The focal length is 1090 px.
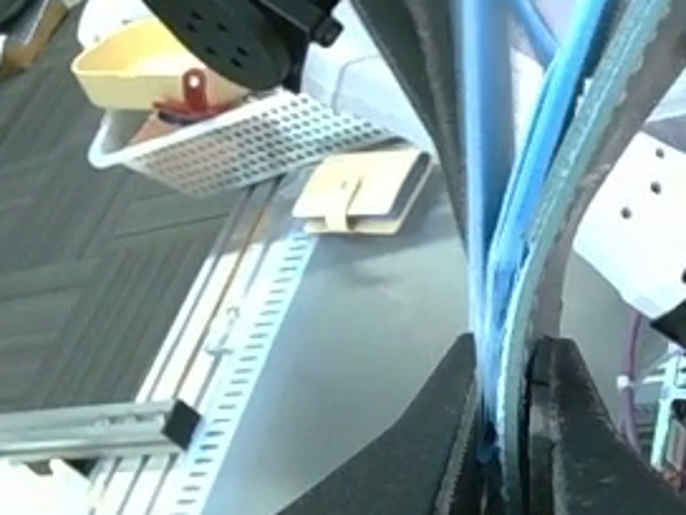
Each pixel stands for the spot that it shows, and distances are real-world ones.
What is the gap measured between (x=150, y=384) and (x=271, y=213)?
6.89 inches

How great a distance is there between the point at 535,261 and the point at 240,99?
823 mm

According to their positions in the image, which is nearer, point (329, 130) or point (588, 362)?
point (588, 362)

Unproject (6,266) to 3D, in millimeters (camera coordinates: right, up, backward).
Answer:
(-876, -19, -3160)

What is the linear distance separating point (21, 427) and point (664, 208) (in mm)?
638

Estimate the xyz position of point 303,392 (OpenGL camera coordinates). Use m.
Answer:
(-0.023, -0.096, -0.799)

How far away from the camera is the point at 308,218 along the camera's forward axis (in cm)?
91.4

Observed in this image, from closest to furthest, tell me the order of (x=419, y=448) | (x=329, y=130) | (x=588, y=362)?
(x=419, y=448)
(x=588, y=362)
(x=329, y=130)

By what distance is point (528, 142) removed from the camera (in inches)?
4.30

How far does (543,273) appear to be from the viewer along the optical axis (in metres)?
0.11

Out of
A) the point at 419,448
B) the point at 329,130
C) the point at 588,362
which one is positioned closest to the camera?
the point at 419,448

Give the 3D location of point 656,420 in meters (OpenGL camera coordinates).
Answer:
(0.179, -0.093, -0.602)

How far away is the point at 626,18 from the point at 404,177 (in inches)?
29.72

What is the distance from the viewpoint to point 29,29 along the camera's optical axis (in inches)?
21.72

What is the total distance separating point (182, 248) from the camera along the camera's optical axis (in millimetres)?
2677

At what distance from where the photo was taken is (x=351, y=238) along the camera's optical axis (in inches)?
34.68

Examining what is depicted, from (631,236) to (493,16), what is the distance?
0.34 metres

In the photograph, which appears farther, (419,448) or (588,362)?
(588,362)

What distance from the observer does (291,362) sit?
827 mm

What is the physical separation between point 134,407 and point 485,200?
2.530ft

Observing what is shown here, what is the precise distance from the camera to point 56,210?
321.2 centimetres

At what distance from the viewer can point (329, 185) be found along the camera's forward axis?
2.979ft
